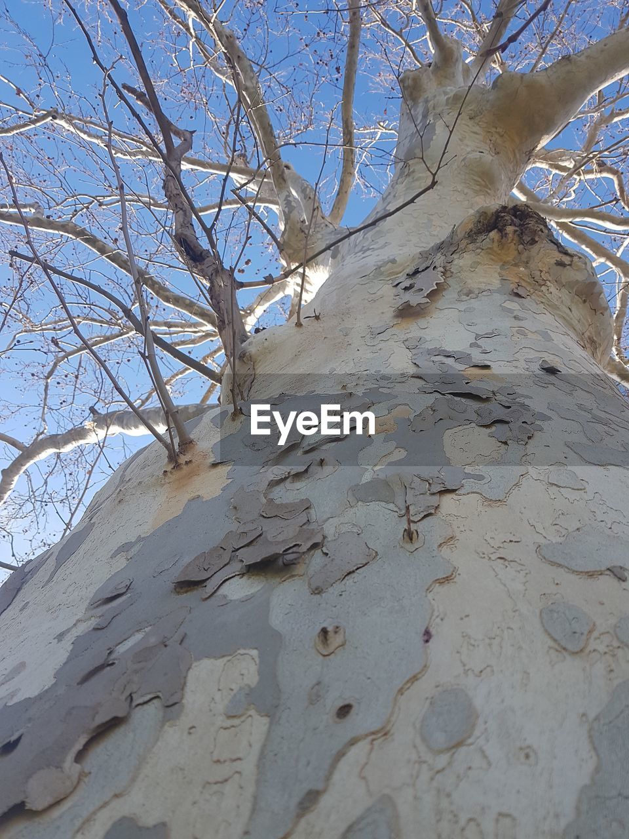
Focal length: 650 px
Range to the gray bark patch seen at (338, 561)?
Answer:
About 24.1 in
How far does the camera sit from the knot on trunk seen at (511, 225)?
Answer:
About 46.1 in
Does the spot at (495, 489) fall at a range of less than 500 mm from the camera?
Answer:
No
